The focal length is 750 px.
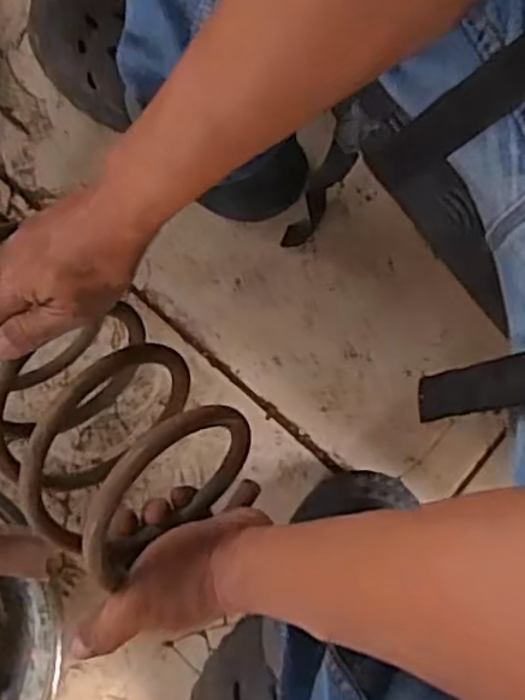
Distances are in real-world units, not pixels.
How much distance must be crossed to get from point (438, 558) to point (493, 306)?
28.4 centimetres

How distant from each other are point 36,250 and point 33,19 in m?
0.306

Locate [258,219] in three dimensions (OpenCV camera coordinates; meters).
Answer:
(-0.006, -0.116, 0.663)

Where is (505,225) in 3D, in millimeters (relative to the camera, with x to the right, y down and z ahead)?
(118, -65, 399)

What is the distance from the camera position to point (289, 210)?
66.8 cm

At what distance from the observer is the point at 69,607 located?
0.630m

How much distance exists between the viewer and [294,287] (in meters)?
0.683

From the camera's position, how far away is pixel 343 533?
1.248 feet

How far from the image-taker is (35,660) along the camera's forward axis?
1.966 ft

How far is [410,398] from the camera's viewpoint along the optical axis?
0.693 metres

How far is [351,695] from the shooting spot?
45.2 centimetres

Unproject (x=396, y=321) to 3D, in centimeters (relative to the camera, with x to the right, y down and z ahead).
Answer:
(11.4, -3.0, 70.1)

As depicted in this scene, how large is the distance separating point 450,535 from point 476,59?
8.17 inches

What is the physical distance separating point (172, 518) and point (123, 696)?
229 mm

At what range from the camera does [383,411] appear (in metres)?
0.690

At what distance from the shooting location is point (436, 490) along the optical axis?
0.685 m

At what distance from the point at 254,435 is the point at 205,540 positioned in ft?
0.802
